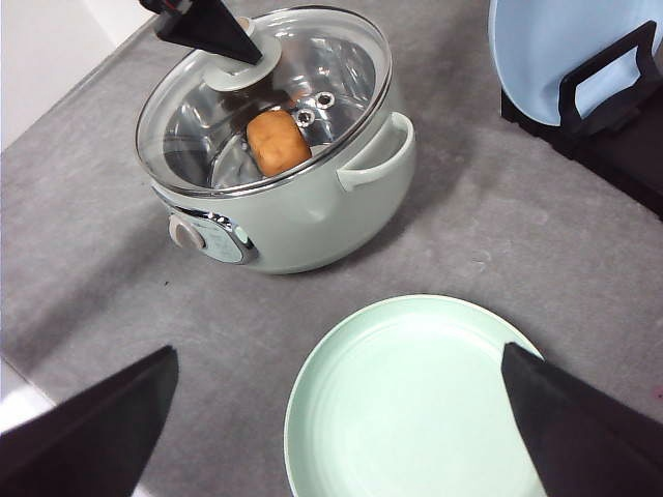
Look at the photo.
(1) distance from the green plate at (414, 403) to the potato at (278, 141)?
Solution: roughly 25.8 centimeters
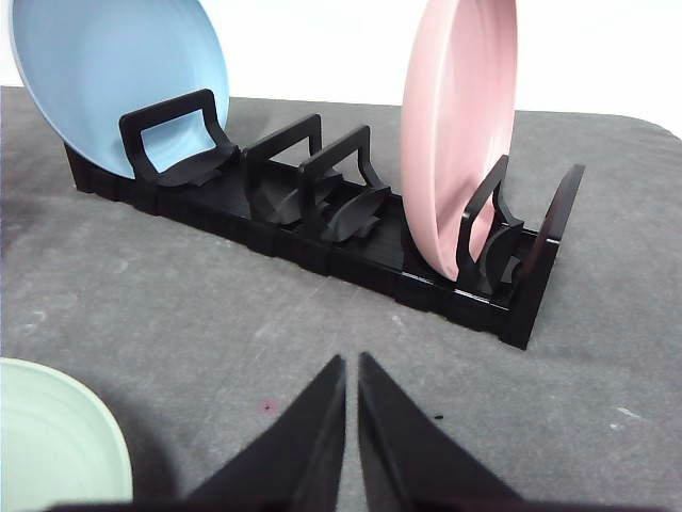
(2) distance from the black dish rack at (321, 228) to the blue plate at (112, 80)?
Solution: roughly 23.3 centimeters
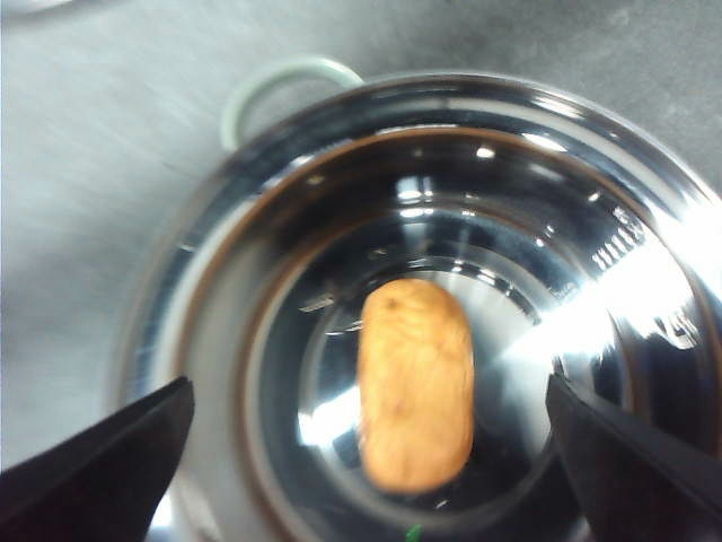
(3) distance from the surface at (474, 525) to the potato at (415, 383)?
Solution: roughly 8.7 centimeters
